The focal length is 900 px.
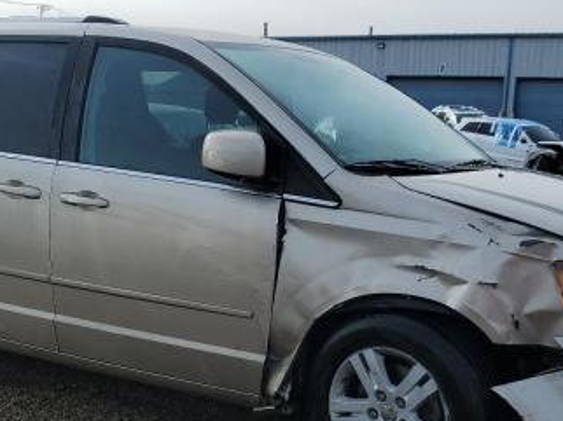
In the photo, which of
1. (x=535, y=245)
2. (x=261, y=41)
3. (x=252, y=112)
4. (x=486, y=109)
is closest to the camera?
(x=535, y=245)

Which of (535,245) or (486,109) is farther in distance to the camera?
(486,109)

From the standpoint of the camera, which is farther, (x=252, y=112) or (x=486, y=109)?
(x=486, y=109)

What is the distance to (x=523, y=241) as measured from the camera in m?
3.09

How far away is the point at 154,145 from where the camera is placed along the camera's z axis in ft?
12.6

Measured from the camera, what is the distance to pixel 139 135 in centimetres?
390

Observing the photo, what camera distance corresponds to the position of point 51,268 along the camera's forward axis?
3977 mm

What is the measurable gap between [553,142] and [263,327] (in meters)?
23.0

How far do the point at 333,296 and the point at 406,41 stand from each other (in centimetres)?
4234

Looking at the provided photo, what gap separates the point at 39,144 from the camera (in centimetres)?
410

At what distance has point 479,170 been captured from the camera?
13.2ft

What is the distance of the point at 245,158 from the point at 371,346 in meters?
0.85

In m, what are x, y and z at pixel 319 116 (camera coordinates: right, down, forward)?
(0.15, -0.39, 3.78)

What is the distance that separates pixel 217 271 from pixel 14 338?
1.25 metres

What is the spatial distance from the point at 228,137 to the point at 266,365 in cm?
90

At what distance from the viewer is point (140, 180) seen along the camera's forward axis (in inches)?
149

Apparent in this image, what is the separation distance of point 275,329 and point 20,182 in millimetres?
1411

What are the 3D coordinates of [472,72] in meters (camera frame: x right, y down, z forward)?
(8.90, -6.38, 42.79)

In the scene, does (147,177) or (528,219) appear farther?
(147,177)

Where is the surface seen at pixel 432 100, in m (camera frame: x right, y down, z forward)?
(7.30, -5.28, 44.28)

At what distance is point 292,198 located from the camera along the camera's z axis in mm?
3462

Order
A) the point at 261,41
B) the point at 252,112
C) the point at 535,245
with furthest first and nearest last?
the point at 261,41
the point at 252,112
the point at 535,245

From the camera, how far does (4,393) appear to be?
4.59m
